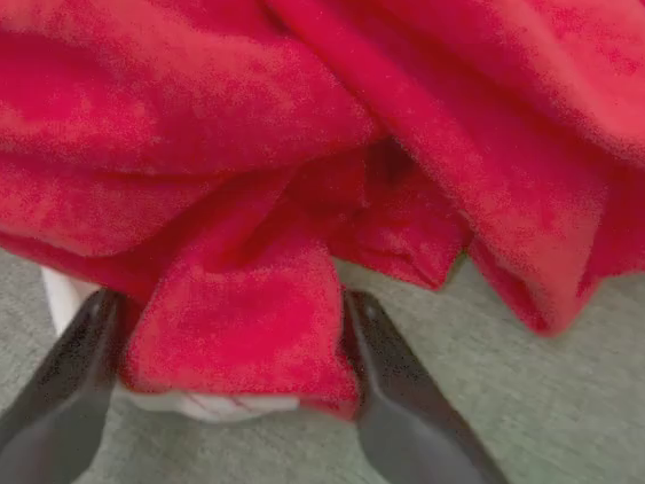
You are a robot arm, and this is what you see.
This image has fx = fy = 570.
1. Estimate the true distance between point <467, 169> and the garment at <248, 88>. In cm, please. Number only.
3.6
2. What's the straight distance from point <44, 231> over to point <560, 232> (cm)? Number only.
8.1
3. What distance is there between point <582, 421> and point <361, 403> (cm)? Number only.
5.0
